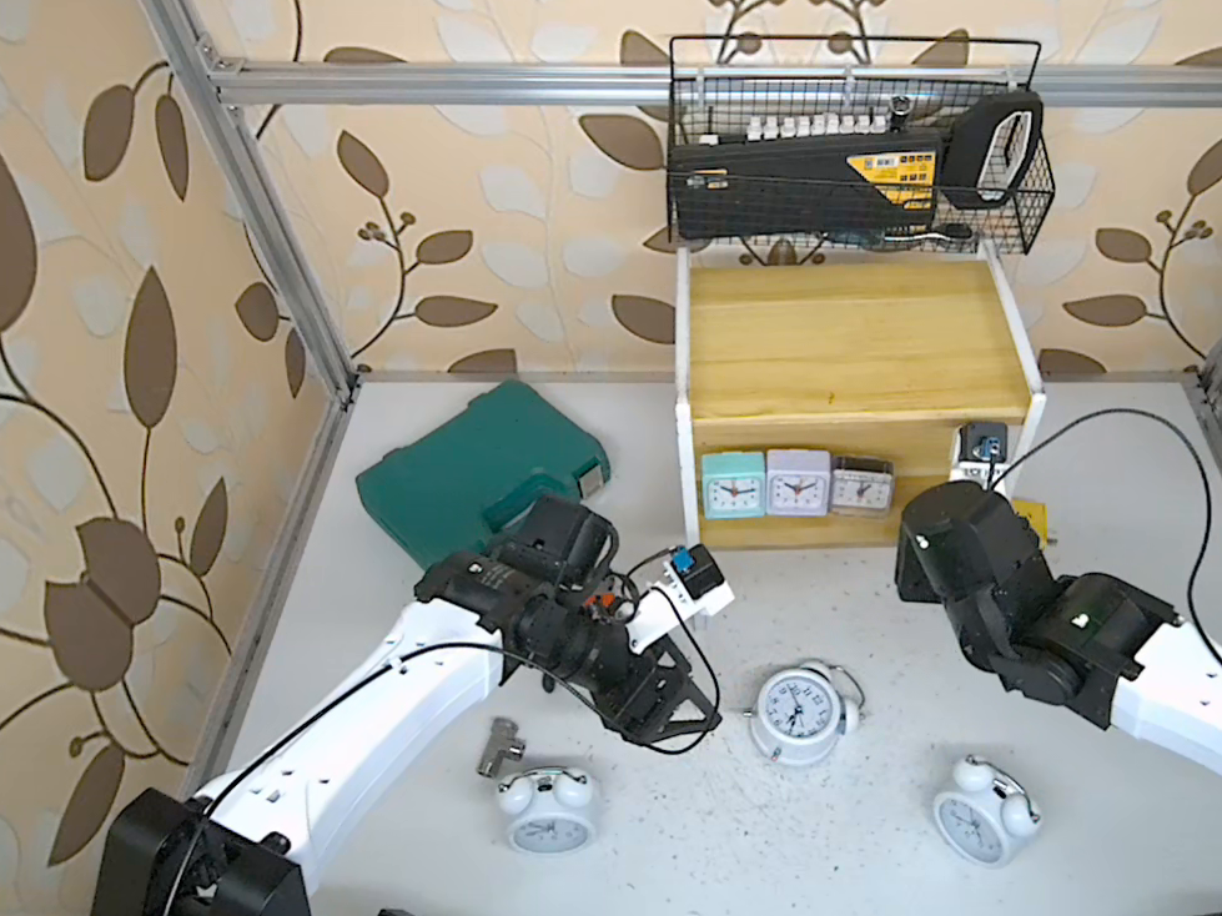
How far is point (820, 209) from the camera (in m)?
0.860
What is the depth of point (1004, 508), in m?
0.580
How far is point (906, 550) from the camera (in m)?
0.708
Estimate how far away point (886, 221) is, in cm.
87.4
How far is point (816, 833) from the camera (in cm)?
85.9
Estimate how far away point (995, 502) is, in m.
0.580
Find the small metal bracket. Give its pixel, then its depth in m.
(502, 758), 0.895 m
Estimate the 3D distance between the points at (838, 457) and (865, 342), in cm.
11.8
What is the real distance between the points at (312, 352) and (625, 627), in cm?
72.8
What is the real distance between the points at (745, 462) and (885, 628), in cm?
27.4
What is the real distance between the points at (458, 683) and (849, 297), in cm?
49.0
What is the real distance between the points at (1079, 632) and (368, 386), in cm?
101.6
